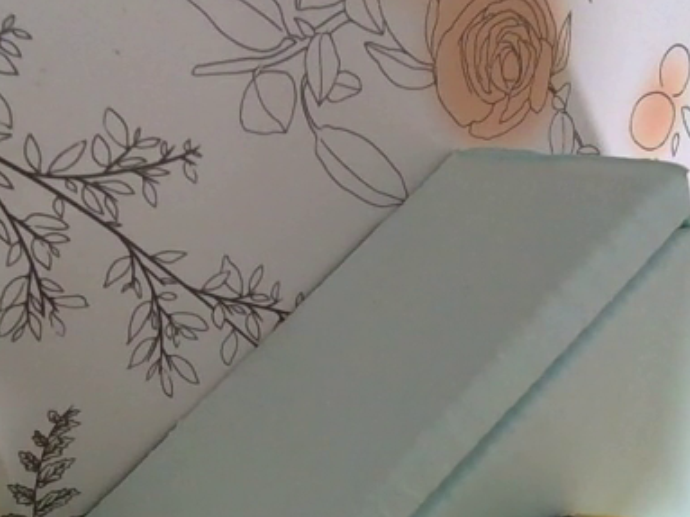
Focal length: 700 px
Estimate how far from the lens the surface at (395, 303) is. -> 3.7 inches.
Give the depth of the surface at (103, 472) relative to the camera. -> 3.9 inches.
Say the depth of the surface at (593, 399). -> 3.4 inches.
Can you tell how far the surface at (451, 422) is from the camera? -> 3.0 inches.
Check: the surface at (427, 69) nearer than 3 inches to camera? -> No.
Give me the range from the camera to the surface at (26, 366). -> 3.5 inches.
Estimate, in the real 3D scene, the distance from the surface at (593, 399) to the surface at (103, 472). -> 2.7 inches.
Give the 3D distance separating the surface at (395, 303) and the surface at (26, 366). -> 2.0 inches.
